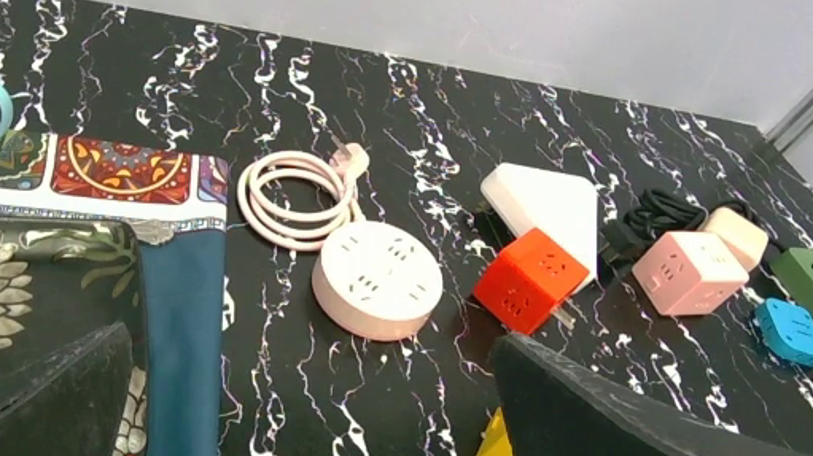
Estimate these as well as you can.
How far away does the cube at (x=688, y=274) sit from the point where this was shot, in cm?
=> ~55 cm
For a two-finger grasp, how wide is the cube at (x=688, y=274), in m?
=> ~0.08 m
